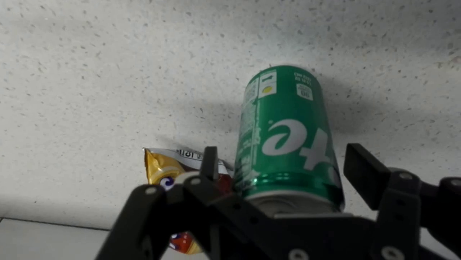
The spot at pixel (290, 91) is 31 mm above the counter.
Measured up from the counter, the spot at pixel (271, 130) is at 62 mm.
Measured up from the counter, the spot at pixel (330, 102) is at 0 mm.
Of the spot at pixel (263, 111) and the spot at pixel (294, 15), the spot at pixel (294, 15) is lower.
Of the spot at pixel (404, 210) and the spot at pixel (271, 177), the spot at pixel (404, 210) is higher.
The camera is 164 mm above the counter.
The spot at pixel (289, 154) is 78 mm above the counter.
